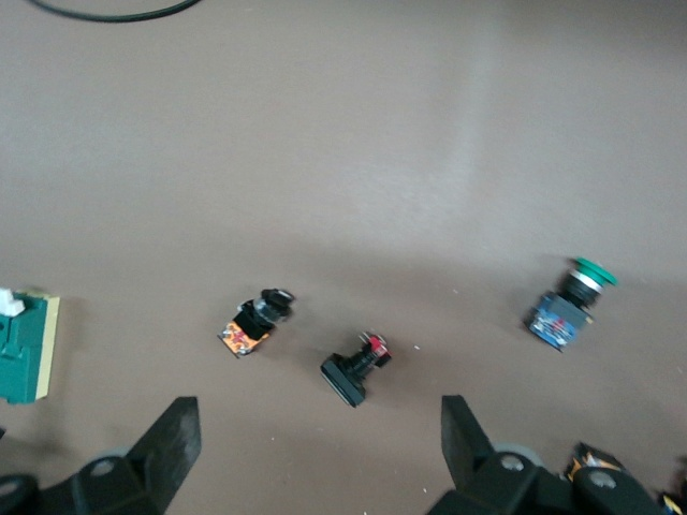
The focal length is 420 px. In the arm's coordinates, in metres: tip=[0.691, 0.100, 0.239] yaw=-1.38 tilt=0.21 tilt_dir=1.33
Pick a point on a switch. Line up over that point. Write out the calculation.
Switch: at (25, 350)
Spot straight below the gripper: (381, 312)
Offset right in the image ≈ -0.388 m
Offset up in the image ≈ -0.043 m
Image right, in the arm's axes = (cos(yaw), sin(yaw)) = (cos(-1.38), sin(-1.38)) = (0.190, -0.982)
Image up, in the arm's axes = (-sin(yaw), cos(yaw)) = (0.982, 0.190)
Move = offset right × image right + offset up × image up = -0.388 × (0.190, -0.982) + (-0.043) × (0.982, 0.190) = (-0.116, 0.373) m
New position = tip + move = (0.691, 0.100) + (-0.116, 0.373) = (0.575, 0.473) m
Length of the move = √((-0.116)² + 0.373²) = 0.391 m
Lined up before moving (within 0.02 m)? 0.391 ≥ 0.02, so no
